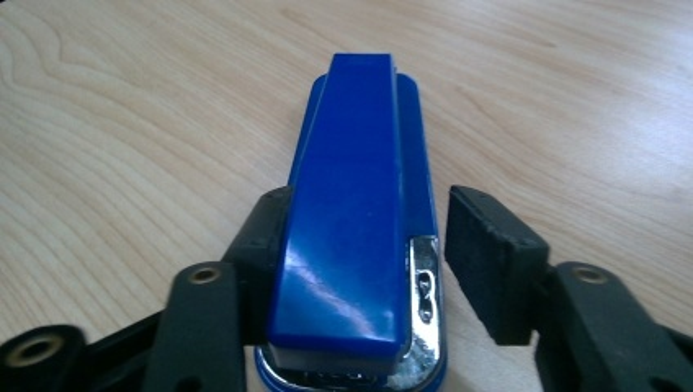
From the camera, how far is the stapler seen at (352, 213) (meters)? Roughly 0.077 m.
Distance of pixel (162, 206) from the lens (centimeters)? It's roughly 14.4 cm from the lens.
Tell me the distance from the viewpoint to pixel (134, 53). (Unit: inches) The camera is 7.8 in from pixel (134, 53).
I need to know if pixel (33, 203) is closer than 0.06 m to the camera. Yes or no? no
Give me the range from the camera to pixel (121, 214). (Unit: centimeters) I'd say 14.3 cm.
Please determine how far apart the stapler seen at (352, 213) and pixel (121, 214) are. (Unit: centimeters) 11.3 cm or so.
